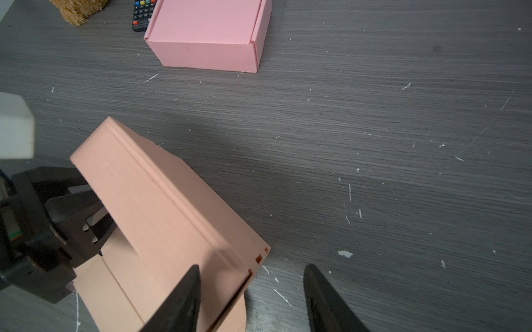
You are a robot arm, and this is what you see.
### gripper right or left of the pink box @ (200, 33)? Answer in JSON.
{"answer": "right"}

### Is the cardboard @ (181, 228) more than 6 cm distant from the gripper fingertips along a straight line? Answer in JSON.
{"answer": false}

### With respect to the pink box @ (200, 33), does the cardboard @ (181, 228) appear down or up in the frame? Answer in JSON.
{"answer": "down"}

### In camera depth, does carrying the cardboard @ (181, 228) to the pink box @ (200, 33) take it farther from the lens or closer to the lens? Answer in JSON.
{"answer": "farther"}

